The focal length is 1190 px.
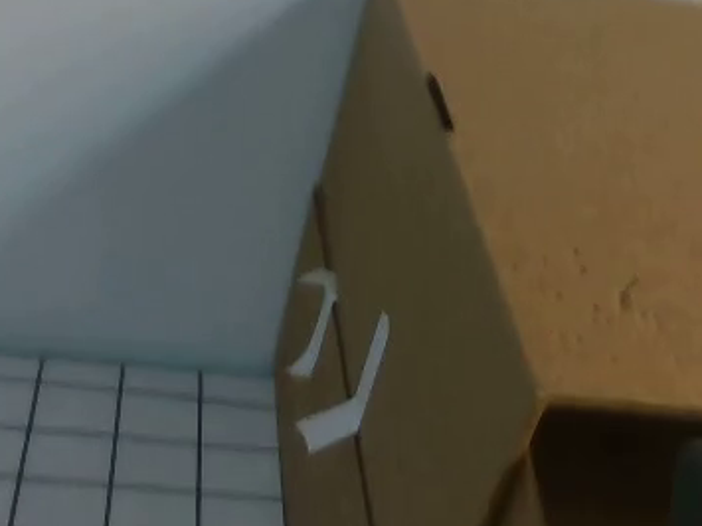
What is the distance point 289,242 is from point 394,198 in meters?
0.198

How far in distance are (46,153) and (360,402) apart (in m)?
0.242

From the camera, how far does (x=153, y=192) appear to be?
0.643 m

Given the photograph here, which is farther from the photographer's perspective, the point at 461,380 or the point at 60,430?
the point at 60,430

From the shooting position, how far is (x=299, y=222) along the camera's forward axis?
66.4 cm

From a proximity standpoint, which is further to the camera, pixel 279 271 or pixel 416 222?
pixel 279 271

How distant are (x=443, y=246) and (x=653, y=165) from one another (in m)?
0.090

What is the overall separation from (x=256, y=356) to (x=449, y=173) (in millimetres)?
332

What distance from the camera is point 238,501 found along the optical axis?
661 mm

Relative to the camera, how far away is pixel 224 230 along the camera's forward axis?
66.1cm

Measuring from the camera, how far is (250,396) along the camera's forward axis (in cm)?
74.0

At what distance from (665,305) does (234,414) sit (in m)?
0.405

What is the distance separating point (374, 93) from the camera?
0.532m

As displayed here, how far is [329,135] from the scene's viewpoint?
631 mm

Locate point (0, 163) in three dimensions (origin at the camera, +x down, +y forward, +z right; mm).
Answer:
(-53, 625, -184)

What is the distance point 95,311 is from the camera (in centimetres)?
68.9

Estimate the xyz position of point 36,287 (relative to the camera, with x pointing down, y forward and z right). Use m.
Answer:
(0.014, 0.676, -0.179)

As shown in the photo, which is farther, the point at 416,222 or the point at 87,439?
the point at 87,439

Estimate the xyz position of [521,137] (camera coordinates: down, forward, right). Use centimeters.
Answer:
(-4.6, 43.8, 6.2)

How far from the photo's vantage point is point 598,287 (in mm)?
362

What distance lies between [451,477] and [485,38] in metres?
0.211
